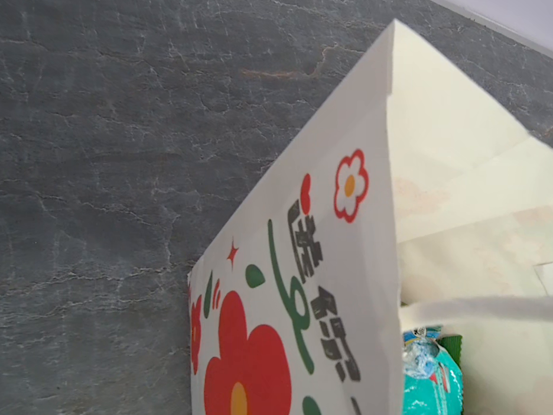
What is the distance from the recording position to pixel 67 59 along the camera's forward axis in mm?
381

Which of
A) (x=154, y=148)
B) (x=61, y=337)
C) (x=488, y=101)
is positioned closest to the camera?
(x=488, y=101)

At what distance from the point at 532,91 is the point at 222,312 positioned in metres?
0.572

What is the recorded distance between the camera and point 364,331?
0.307ft

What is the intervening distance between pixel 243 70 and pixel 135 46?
8.9cm

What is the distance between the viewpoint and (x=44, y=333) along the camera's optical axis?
1.016 feet

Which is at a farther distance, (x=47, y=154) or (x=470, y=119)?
(x=47, y=154)

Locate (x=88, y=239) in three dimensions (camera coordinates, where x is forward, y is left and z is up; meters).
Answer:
(0.337, 0.130, -0.024)

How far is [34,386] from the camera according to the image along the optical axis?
29.8 cm

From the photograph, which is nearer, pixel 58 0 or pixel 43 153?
pixel 43 153

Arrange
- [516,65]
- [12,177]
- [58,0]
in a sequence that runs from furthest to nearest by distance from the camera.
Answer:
[516,65] > [58,0] > [12,177]

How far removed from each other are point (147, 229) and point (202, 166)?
67mm

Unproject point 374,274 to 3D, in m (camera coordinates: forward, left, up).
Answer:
(0.092, -0.023, -0.015)

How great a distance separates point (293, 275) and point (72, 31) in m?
0.335

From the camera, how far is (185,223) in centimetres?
35.6

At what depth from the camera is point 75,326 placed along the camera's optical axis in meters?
0.315

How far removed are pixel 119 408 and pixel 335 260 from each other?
25.5 cm

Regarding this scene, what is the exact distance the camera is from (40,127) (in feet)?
1.172

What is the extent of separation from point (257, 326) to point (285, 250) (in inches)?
1.64

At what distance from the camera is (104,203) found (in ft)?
1.143

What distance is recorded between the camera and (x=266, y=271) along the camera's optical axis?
0.165 meters

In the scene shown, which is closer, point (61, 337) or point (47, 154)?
point (61, 337)

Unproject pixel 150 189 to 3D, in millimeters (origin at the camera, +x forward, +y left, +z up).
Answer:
(360, 94, 11)
